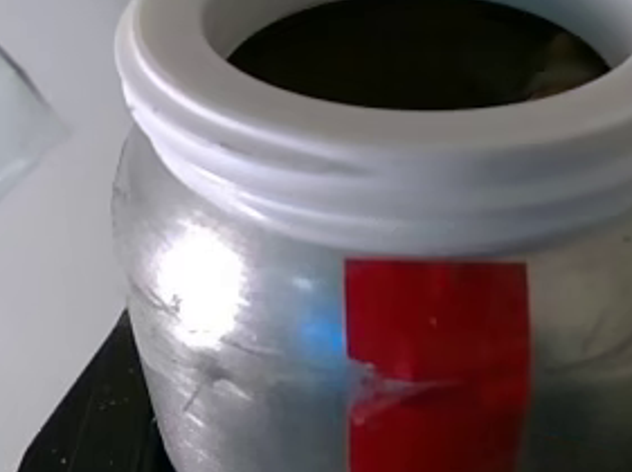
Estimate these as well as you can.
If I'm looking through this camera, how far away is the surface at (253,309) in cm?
From where the picture was taken, the surface at (253,309) is about 6.6 cm away.
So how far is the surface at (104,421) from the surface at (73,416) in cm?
Between the surface at (104,421) and the surface at (73,416), the distance is 0.3 cm.
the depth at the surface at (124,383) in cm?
The distance between the lens and the surface at (124,383) is 9.2 cm.
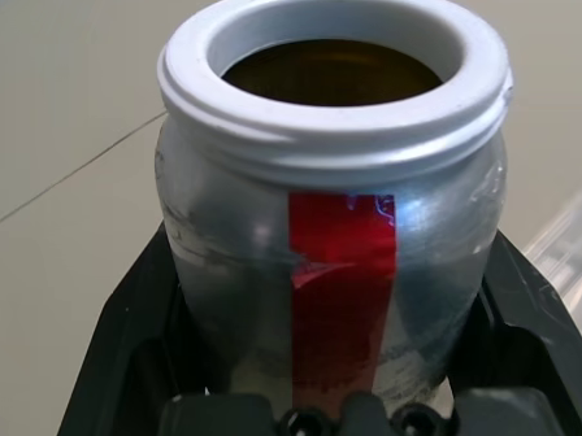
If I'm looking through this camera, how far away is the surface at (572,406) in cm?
From where the picture was taken, the surface at (572,406) is about 6.6 cm away.
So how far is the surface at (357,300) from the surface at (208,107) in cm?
Between the surface at (357,300) and the surface at (208,107), the distance is 3.1 cm.
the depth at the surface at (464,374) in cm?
The distance between the lens and the surface at (464,374) is 9.1 cm.
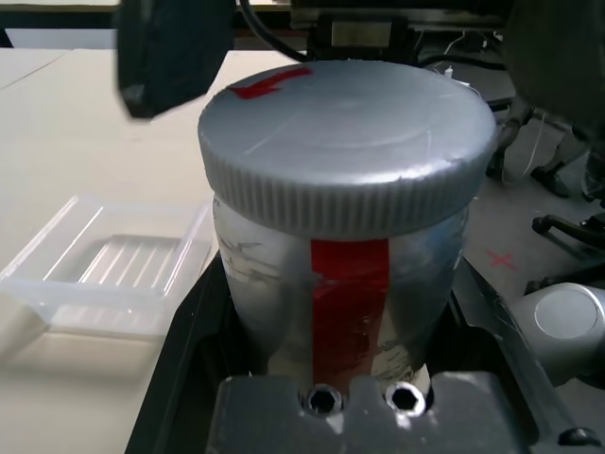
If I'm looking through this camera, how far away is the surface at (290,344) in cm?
From where the picture was taken, the surface at (290,344) is about 7.7 cm away.
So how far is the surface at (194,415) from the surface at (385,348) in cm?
Between the surface at (194,415) and the surface at (385,348), the distance is 4.0 cm.
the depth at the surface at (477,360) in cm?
The distance between the lens and the surface at (477,360) is 7.8 cm.
